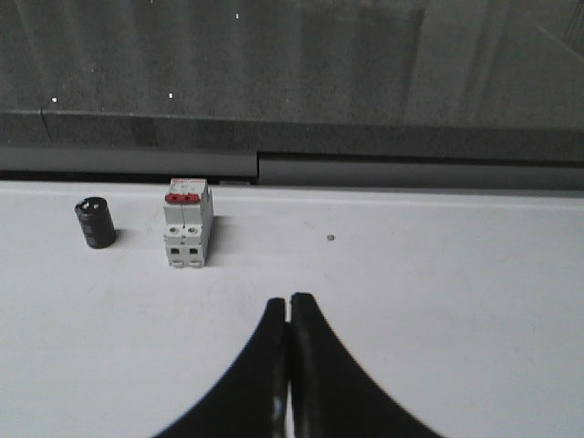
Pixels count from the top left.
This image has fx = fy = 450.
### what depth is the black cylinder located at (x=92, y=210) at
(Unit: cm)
44

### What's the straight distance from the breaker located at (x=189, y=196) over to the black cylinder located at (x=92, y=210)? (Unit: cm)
10

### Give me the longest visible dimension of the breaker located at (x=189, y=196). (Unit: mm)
86

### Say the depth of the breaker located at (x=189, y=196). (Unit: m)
0.42

